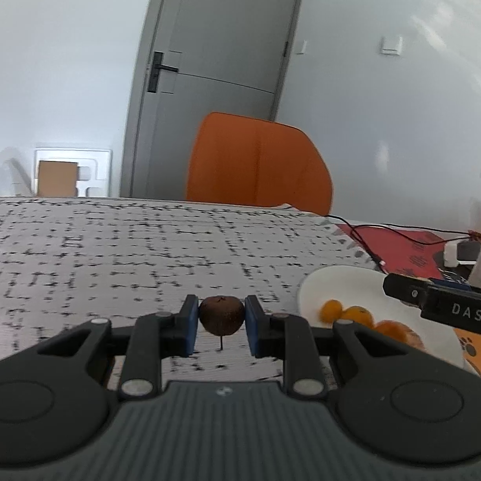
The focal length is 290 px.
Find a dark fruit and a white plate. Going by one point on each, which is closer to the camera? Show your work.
Dark fruit: at (220, 315), depth ≈ 12.9 cm
White plate: at (349, 285), depth ≈ 32.4 cm
Compare the depths: 12.9 < 32.4
Answer: dark fruit
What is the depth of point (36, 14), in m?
0.992
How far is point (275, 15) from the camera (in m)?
1.393
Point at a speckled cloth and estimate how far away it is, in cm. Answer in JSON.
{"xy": [17, 271], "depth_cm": 25.5}
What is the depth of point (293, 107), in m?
1.534
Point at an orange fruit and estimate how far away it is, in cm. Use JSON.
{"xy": [329, 313], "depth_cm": 27.9}
